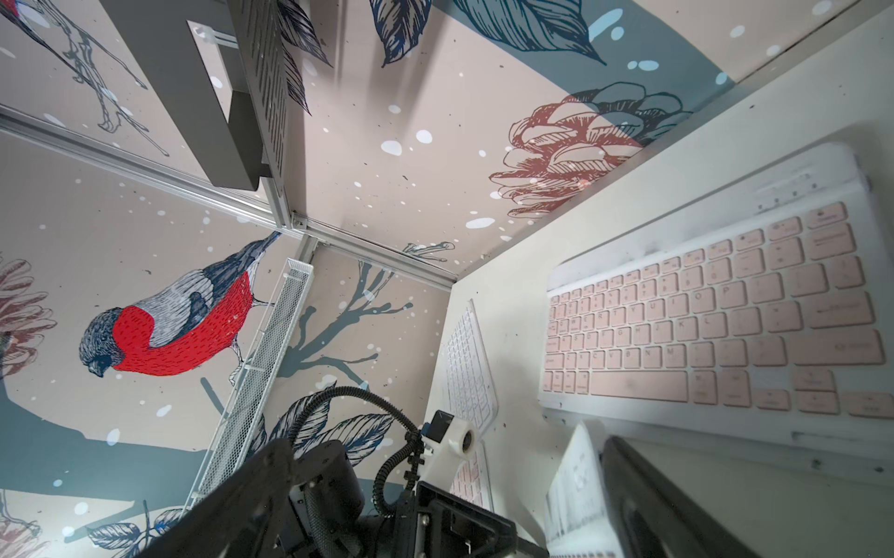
[INFO] tool tip to the back pink keypad near (706,314): 21 centimetres
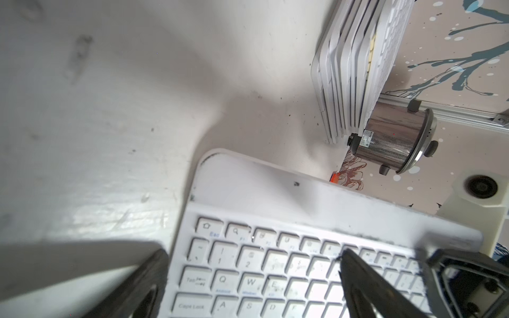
[INFO] tool tip to the keypad near (275,275): 3 centimetres
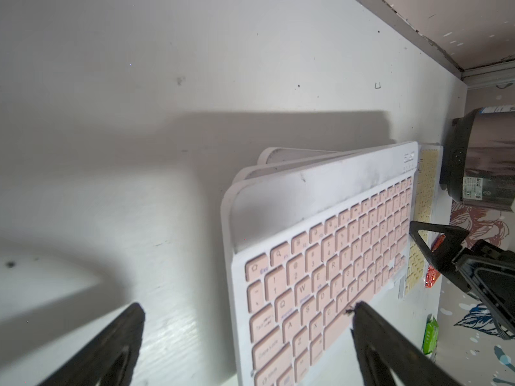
[INFO] tool tip to the pink keypad near (325,261): 7 centimetres
